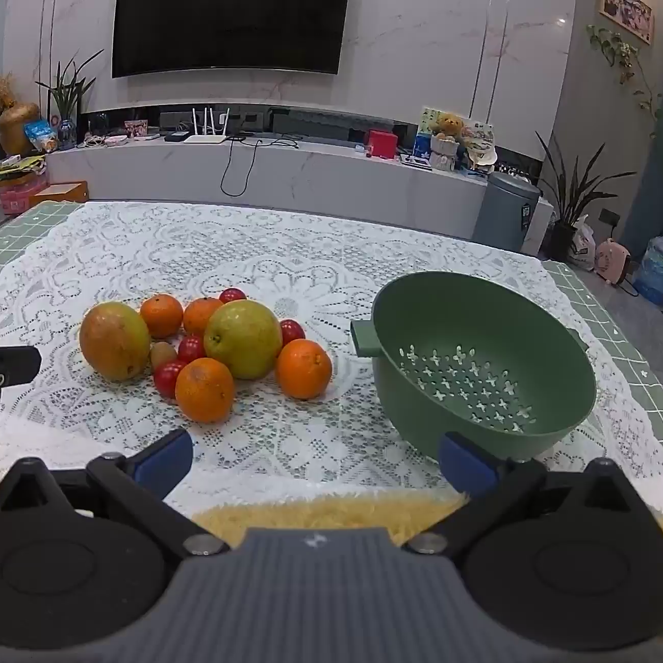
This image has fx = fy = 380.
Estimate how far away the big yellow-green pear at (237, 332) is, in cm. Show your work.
Actual size: about 6.4 cm
Opposite edges: (213, 313), (275, 363)
Size in the image = sqrt((275 - 213)^2 + (363 - 313)^2) = 80 px
Depth = focal length * actual size / size in the image = 380 * 6.4 / 80 = 30.4 cm
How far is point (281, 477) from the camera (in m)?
0.255
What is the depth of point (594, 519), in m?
0.051
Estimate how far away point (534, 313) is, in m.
0.326
